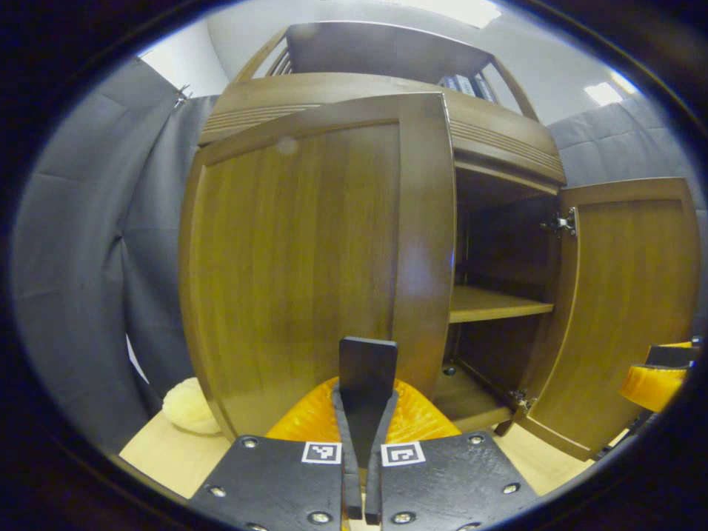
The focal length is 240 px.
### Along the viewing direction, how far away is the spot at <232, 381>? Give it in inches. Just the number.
6.3

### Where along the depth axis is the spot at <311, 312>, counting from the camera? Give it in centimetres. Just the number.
14.5

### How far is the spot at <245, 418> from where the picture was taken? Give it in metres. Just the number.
0.161

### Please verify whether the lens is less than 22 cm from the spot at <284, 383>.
yes

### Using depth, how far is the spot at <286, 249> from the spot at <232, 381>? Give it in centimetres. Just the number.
13.7

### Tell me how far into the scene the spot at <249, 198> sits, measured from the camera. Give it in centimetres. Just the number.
15.2

